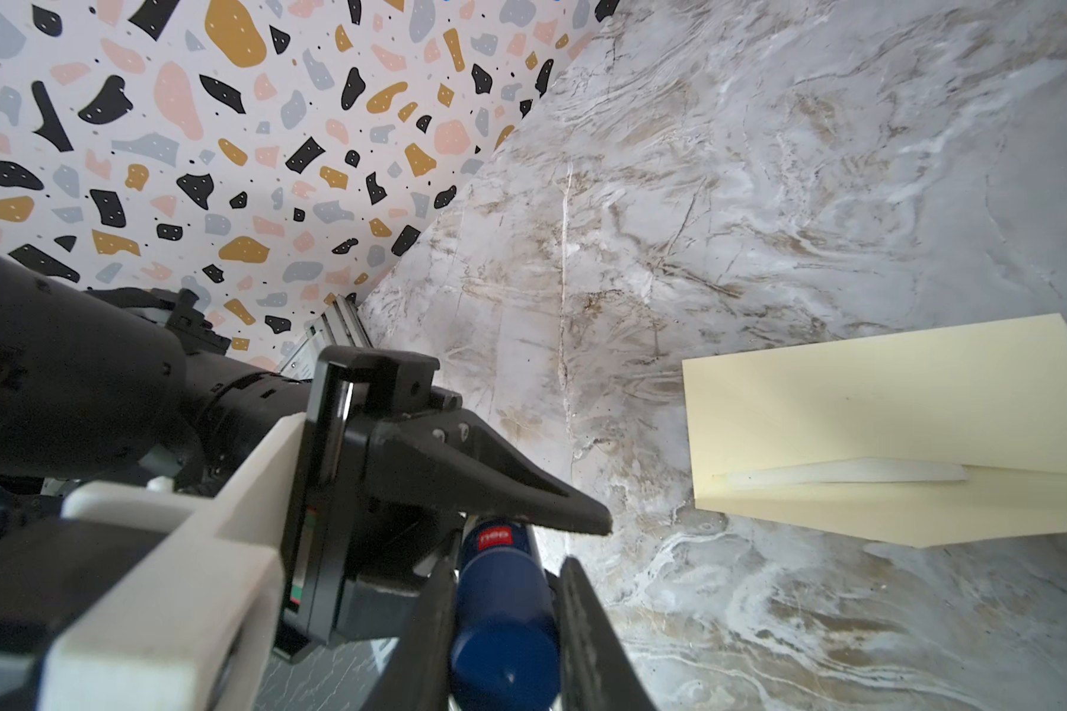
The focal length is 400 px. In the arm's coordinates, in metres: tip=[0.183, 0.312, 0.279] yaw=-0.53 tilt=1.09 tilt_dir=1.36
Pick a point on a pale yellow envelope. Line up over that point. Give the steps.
Pale yellow envelope: pixel (925, 401)
Going straight down, the gripper lands at: (502, 580)
Gap right in the image ≈ 0.175 m
Gap up in the image ≈ 0.103 m
Image right, in the arm's axes = (cos(yaw), sin(yaw)) = (cos(-0.53), sin(-0.53)) = (0.863, -0.506)
Image up, in the arm's axes = (-sin(yaw), cos(yaw)) = (0.506, 0.863)
Move = gap right * image right + gap up * image up = 0.175 * (0.863, -0.506) + 0.103 * (0.506, 0.863) = (0.203, 0.000) m
Target = tip + move = (0.183, 0.312) + (0.203, 0.000) = (0.386, 0.312) m
Length of the move = sqrt(0.203^2 + 0.000^2) = 0.203 m
Lined up before moving (within 0.02 m)? 0.203 >= 0.02, so no
